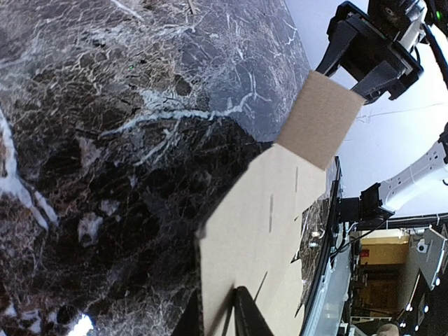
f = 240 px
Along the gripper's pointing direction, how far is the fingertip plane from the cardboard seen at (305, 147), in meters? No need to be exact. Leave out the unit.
0.08

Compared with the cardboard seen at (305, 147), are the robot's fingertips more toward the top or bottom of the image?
bottom

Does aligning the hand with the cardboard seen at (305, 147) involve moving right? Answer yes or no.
yes

